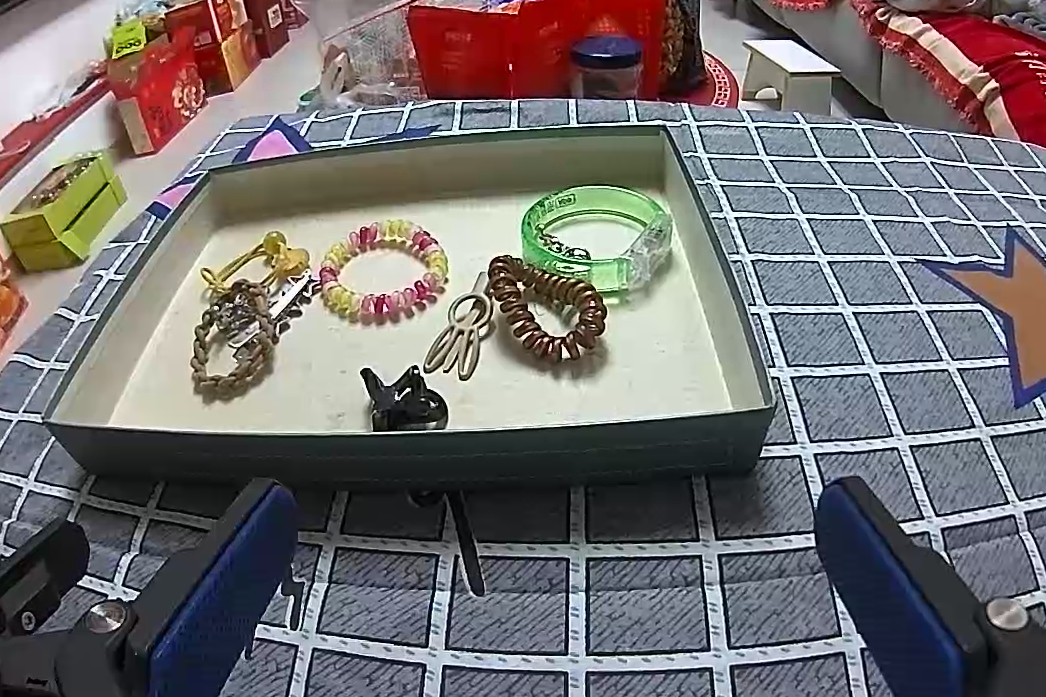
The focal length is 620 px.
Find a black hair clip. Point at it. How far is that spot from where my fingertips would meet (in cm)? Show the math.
Where the fingertips would meet: at (558, 480), depth ≈ 12.9 cm
Black hair clip: at (406, 405), depth ≈ 22.1 cm
Ahead = object depth - fingertip depth = 22.1 - 12.9 = 9.2 cm
Right of the fingertips ≈ -5.5 cm
Down from the fingertips ≈ -0.2 cm
Distance = sqrt(ahead^2 + right^2 + down^2) = sqrt(9.2^2 + (-5.5)^2 + (-0.2)^2) = 10.7 cm
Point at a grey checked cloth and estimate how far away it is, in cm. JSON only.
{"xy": [667, 631], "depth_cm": 16.9}
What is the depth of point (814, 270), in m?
0.29
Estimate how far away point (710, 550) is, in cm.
18.9
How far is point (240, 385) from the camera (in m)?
0.25
